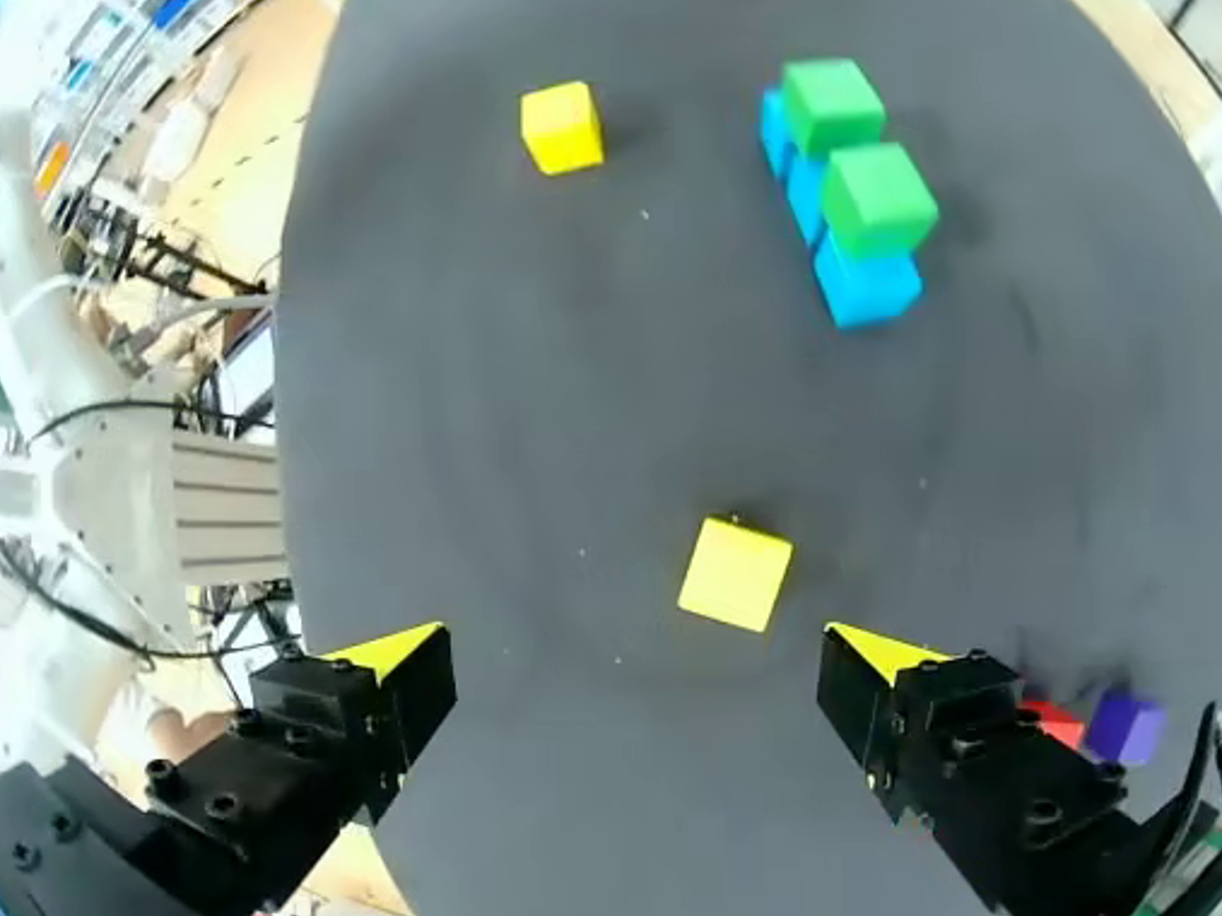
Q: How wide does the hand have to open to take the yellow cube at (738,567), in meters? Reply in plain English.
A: To fit around the yellow cube at (738,567), the fingers should spread 0.030 meters.
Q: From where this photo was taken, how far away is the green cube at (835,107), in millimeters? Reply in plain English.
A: The distance between the lens and the green cube at (835,107) is 143 millimeters.
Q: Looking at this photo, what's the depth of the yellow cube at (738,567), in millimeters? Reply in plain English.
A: The depth of the yellow cube at (738,567) is 158 millimeters.
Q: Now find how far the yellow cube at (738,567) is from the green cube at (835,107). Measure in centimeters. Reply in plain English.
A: The distance separating the green cube at (835,107) and the yellow cube at (738,567) is roughly 16.5 centimeters.
